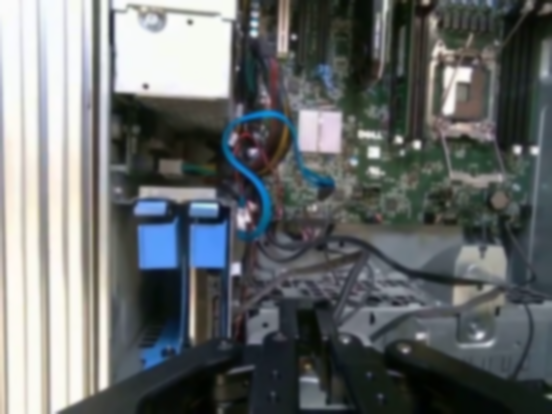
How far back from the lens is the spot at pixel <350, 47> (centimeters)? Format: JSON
{"answer_cm": 33.8}
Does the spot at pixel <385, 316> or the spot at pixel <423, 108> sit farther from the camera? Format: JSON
{"answer": "spot at pixel <423, 108>"}
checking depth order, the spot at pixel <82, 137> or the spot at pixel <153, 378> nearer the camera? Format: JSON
{"answer": "spot at pixel <153, 378>"}
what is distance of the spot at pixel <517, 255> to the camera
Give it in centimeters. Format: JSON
{"answer_cm": 37.6}
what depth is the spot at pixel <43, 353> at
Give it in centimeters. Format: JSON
{"answer_cm": 33.8}
